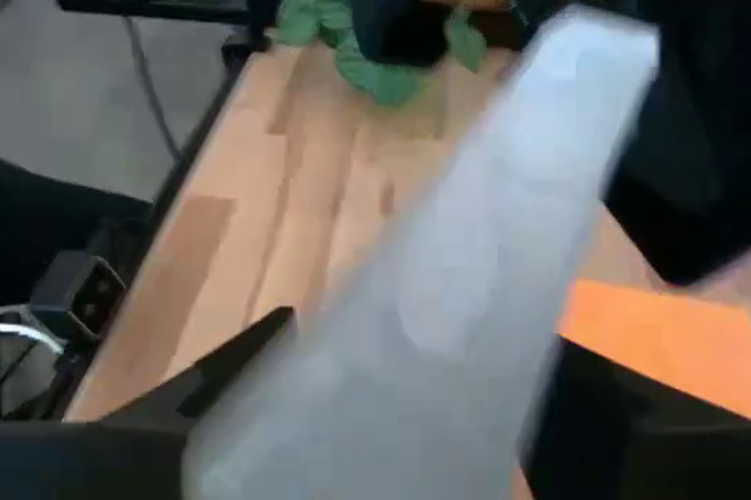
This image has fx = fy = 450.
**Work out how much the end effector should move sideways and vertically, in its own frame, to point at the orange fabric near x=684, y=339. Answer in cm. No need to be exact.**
23 centimeters right, 12 centimeters down

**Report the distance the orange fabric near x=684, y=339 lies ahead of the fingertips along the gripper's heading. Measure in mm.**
181 millimeters

